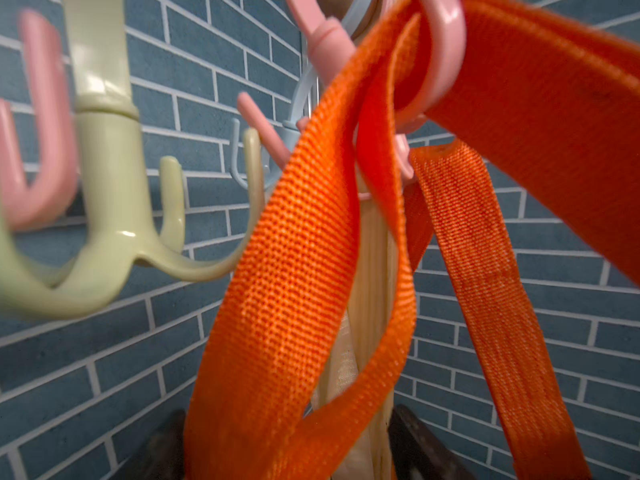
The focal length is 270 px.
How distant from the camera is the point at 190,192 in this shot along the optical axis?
1.073 ft

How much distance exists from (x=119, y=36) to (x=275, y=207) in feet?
0.23

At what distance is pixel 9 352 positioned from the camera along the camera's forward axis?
0.596 feet

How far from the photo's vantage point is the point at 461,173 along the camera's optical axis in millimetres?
131

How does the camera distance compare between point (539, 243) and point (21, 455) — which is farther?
point (539, 243)

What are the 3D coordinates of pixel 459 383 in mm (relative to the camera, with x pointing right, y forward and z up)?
(250, 508, -245)

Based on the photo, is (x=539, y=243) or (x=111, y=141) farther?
(x=539, y=243)

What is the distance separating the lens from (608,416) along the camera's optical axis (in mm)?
418

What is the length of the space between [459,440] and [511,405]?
514 mm

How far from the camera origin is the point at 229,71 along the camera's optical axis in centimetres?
37.1

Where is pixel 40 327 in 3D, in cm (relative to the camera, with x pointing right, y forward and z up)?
(-23.7, 19.8, -6.9)

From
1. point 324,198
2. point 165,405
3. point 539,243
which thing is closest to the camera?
point 324,198

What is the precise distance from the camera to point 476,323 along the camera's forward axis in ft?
0.44

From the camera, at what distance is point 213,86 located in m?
0.35

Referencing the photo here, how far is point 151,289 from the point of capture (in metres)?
0.28

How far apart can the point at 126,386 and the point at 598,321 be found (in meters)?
0.61

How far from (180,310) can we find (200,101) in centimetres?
24.6
